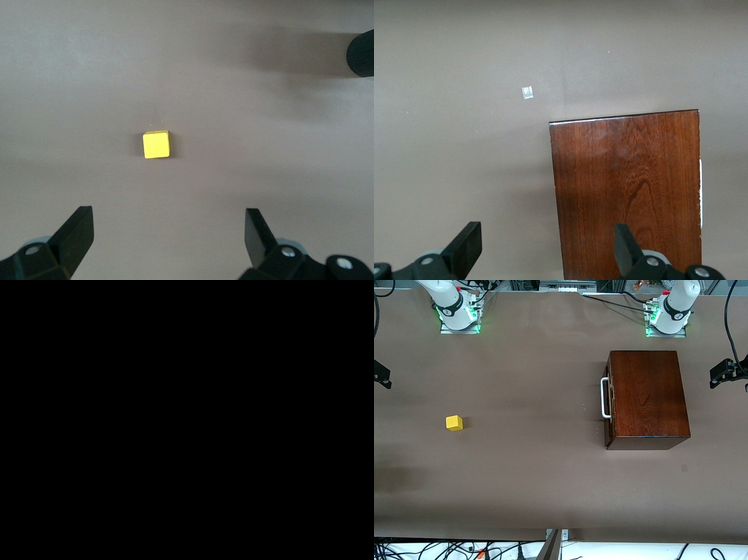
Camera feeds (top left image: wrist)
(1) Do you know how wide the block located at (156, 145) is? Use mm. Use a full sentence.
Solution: The block located at (156, 145) has a width of 54 millimetres.
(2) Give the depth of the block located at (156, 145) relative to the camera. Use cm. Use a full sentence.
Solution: The camera sees the block located at (156, 145) at a depth of 52.6 centimetres.
